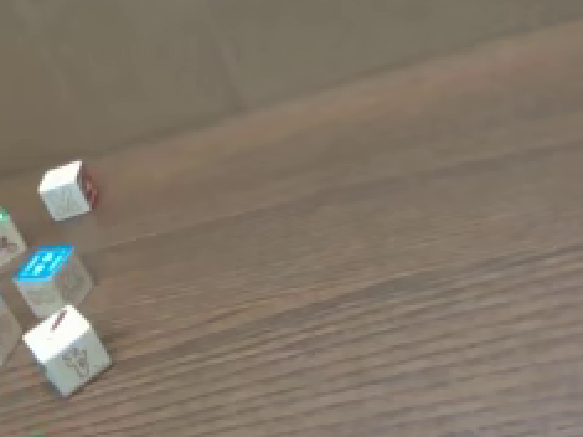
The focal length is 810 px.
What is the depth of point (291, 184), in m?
0.518
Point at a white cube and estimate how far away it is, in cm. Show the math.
Location: (63, 341)
Edge pixels: (47, 318), (88, 380)
Span in pixels = sqrt((88 - 47)^2 + (380 - 318)^2) = 74 px
Actual span: about 3.9 cm
Distance from the camera = focal length * actual span / span in pixels = 810 * 3.9 / 74 = 42.7 cm
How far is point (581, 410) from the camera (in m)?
0.296
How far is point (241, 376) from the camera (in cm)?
38.1
